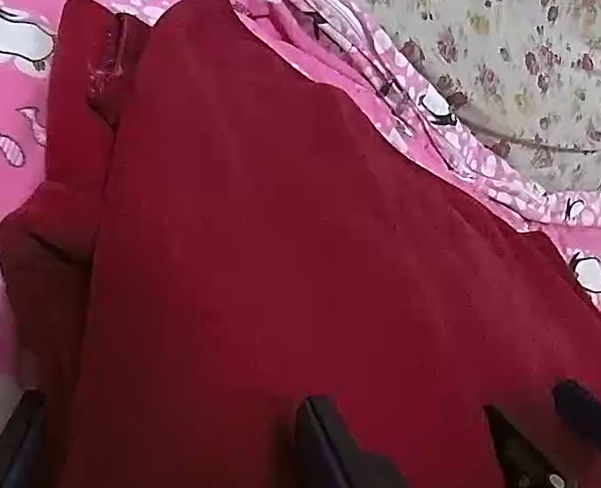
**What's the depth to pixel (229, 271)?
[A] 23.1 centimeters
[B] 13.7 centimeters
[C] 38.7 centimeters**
[B] 13.7 centimeters

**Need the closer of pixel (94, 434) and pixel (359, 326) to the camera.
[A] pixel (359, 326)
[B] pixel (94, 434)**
[B] pixel (94, 434)

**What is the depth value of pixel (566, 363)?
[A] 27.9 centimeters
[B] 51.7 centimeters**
[A] 27.9 centimeters

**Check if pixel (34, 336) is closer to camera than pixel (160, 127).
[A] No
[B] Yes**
[B] Yes

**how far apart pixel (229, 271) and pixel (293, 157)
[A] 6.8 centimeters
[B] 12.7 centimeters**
[A] 6.8 centimeters

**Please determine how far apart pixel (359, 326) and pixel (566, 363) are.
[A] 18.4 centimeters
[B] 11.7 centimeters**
[A] 18.4 centimeters

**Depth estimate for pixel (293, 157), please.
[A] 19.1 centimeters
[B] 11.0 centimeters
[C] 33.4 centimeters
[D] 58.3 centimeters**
[A] 19.1 centimeters

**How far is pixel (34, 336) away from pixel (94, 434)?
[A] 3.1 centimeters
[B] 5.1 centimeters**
[A] 3.1 centimeters

